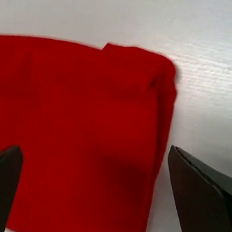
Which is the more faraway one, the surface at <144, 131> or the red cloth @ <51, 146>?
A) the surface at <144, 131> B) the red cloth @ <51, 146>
B) the red cloth @ <51, 146>
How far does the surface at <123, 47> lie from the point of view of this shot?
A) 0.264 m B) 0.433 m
A) 0.264 m
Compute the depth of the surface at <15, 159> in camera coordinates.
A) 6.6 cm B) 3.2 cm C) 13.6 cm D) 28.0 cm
C) 13.6 cm
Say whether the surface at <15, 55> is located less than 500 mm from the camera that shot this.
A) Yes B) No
A) Yes
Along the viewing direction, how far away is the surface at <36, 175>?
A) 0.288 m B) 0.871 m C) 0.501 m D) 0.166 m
A) 0.288 m
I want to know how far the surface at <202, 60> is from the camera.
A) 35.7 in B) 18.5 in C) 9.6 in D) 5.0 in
C) 9.6 in
